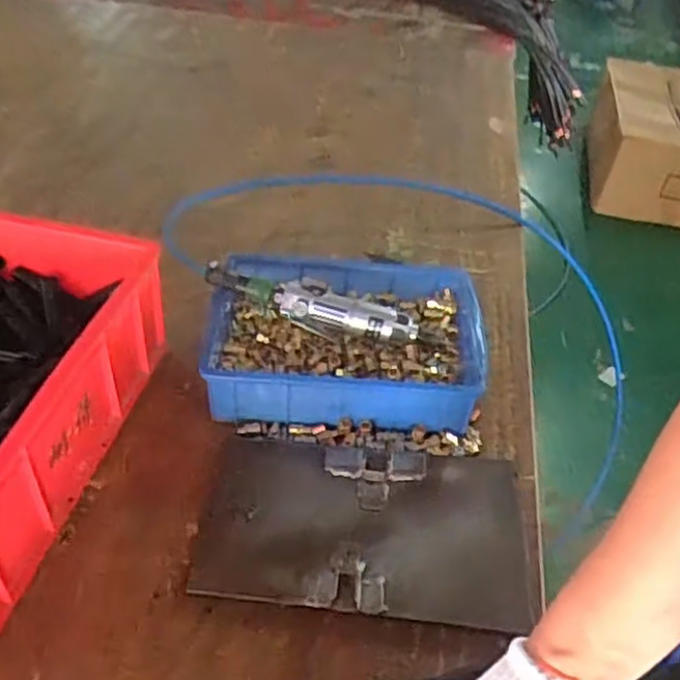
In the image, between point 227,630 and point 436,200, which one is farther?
point 436,200

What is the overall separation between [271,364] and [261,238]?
0.288 meters

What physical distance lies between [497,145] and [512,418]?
68.5cm

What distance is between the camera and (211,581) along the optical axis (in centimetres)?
61.8

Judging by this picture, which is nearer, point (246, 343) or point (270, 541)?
point (270, 541)

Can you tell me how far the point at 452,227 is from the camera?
107.5cm

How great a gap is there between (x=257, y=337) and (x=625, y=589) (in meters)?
0.518

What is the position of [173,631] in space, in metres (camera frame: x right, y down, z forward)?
(-0.144, 0.252, 0.613)

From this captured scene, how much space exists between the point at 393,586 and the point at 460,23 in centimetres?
146.7

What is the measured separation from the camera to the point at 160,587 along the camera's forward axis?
0.636 metres

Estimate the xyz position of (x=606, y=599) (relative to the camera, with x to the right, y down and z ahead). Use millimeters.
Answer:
(144, 140, 384)

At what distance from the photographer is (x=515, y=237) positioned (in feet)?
3.541

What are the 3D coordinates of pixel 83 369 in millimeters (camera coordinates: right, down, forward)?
(-241, 28, 667)

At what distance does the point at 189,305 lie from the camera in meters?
0.925

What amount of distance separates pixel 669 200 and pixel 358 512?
2110 millimetres

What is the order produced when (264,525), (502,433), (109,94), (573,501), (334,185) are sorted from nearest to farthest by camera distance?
(264,525)
(502,433)
(334,185)
(109,94)
(573,501)

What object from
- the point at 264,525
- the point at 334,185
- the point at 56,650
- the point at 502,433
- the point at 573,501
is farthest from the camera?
the point at 573,501

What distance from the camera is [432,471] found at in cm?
71.8

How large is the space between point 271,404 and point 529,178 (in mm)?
2116

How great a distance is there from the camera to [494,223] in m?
1.093

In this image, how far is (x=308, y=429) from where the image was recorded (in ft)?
2.478

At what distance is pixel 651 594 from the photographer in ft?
1.259

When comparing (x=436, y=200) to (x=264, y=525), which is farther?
(x=436, y=200)
